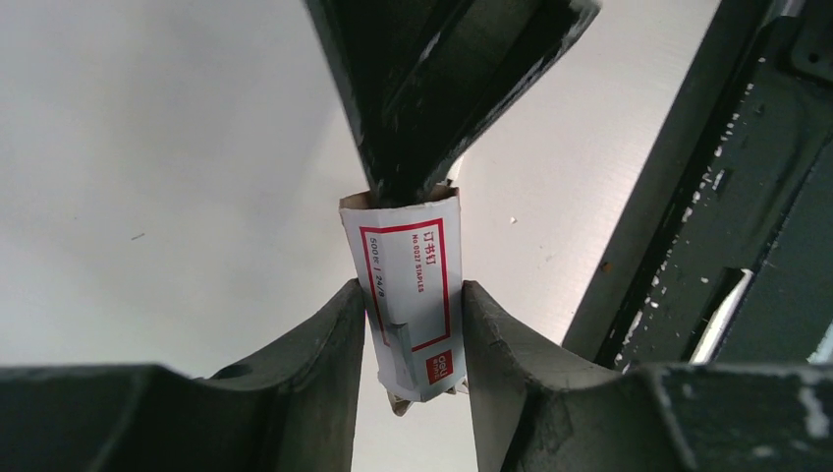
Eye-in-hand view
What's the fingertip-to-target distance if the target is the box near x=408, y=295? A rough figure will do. Distance is 21 mm.
